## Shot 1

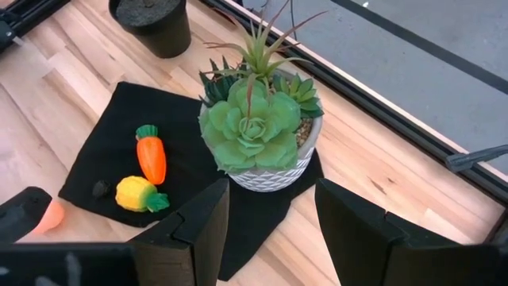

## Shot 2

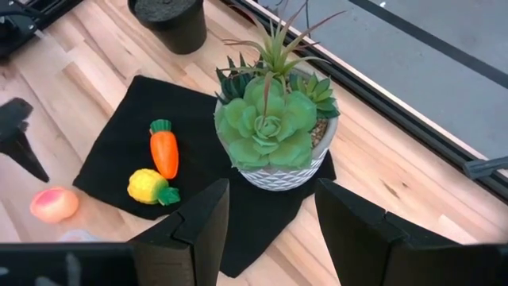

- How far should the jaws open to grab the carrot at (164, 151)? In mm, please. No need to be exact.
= 41
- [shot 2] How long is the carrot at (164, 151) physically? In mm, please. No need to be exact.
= 92
